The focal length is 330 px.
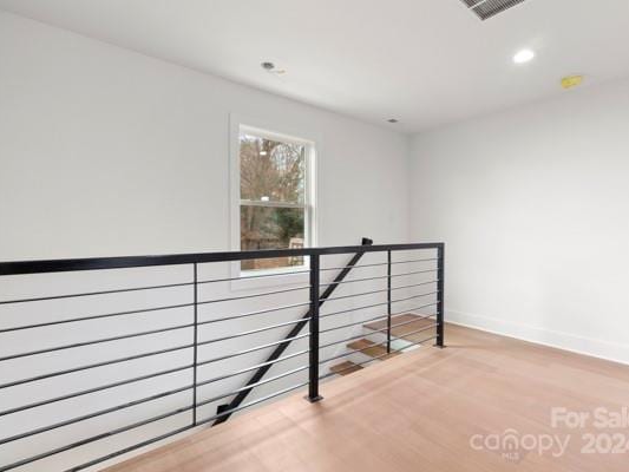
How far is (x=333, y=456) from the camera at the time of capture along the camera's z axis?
1.57m

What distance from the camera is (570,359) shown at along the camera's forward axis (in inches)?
113

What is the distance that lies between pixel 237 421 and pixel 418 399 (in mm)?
1112

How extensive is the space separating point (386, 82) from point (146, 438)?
354 centimetres

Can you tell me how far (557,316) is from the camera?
125 inches

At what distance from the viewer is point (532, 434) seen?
1.77m

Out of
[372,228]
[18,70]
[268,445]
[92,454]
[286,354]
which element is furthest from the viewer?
[372,228]

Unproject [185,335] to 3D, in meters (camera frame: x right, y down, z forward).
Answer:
(-1.05, 0.81, 2.67)

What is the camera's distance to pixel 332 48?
2.32 m

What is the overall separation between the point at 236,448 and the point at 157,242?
1.57m

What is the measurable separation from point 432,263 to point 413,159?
140 cm

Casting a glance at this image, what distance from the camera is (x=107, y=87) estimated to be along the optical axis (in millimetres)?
2281

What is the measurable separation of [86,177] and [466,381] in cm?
299

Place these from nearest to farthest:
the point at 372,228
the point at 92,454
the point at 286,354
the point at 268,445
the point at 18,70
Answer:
1. the point at 268,445
2. the point at 18,70
3. the point at 92,454
4. the point at 286,354
5. the point at 372,228

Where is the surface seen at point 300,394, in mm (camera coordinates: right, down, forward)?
(-92, 1009, 2095)

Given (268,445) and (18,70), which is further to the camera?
(18,70)

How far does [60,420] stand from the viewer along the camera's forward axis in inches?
85.3

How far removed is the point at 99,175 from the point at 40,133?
0.39 m

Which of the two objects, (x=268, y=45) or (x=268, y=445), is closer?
(x=268, y=445)

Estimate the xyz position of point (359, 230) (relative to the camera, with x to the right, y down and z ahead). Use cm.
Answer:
(52, -6, 388)

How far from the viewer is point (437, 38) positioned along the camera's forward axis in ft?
7.21

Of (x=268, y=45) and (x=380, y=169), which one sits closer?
(x=268, y=45)

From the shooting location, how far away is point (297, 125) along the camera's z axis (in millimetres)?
3301
